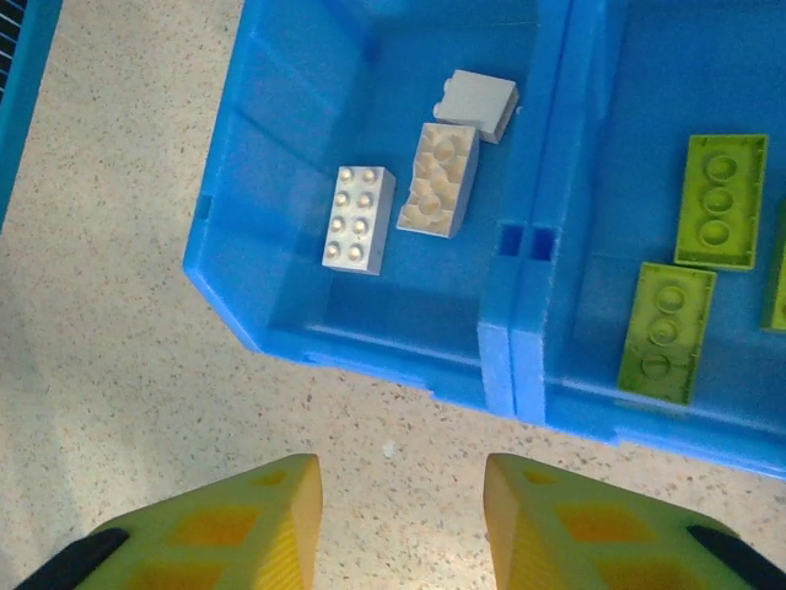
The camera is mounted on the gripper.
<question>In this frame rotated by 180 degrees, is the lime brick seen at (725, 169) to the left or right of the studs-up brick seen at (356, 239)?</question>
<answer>left</answer>
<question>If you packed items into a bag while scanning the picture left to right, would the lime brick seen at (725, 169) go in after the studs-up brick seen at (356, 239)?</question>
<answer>yes</answer>
